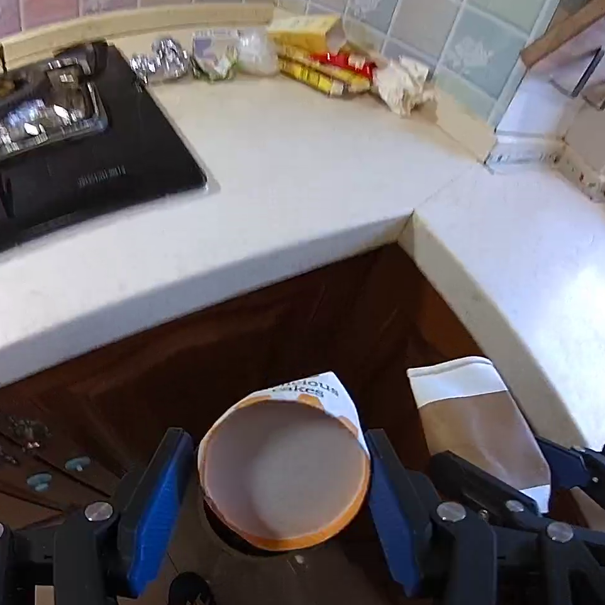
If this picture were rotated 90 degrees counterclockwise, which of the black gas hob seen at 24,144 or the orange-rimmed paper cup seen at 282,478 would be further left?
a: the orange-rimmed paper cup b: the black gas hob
b: the black gas hob
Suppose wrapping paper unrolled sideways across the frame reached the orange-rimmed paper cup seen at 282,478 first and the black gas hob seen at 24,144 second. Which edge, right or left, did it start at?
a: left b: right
b: right
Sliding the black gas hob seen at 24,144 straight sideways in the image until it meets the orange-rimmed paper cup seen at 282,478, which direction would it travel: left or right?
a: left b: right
b: right
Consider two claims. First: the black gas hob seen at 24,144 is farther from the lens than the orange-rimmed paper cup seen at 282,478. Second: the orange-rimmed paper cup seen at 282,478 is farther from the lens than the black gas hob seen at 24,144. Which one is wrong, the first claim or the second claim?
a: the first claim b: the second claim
b: the second claim
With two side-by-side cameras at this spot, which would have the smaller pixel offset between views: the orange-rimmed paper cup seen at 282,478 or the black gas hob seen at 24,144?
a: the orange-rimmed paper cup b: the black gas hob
b: the black gas hob
